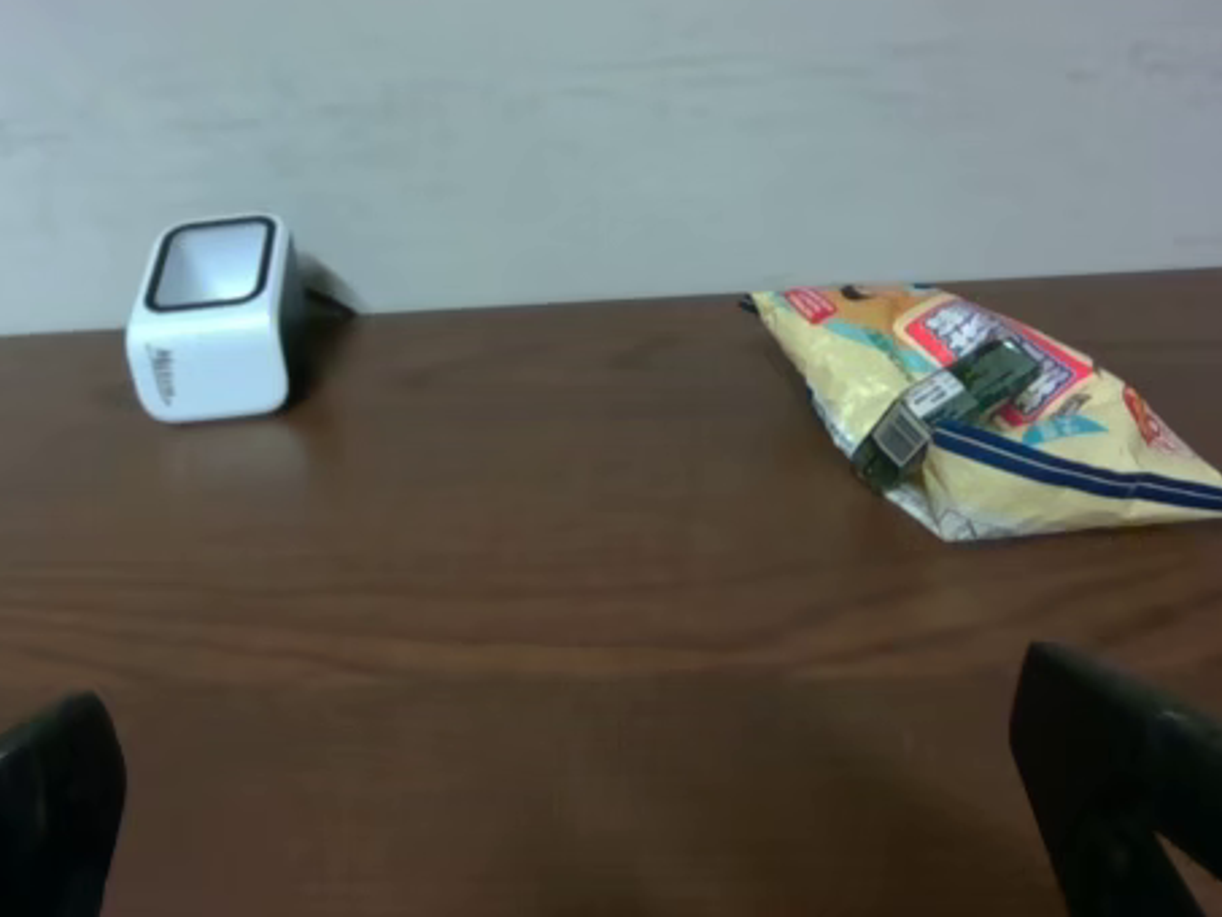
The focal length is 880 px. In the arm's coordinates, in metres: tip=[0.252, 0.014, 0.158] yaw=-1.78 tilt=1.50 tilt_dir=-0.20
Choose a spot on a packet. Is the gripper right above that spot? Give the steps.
Packet: at (1072, 462)
Spot straight below the gripper: below the image
Gap right in the image ≈ 0.197 m
Gap up in the image ≈ 0.225 m
Image right, in the arm's axes = (cos(yaw), sin(yaw)) = (cos(-1.78), sin(-1.78)) = (-0.208, -0.978)
Image up, in the arm's axes = (-sin(yaw), cos(yaw)) = (0.978, -0.208)
Move = gap right * image right + gap up * image up = 0.197 * (-0.208, -0.978) + 0.225 * (0.978, -0.208) = (0.179, -0.239) m
Target = tip + move = (0.252, 0.014) + (0.179, -0.239) = (0.431, -0.225) m
Length of the move = sqrt(0.179^2 + (-0.239)^2) = 0.299 m
Lined up (within 0.02 m)? 0.299 >= 0.02, so no
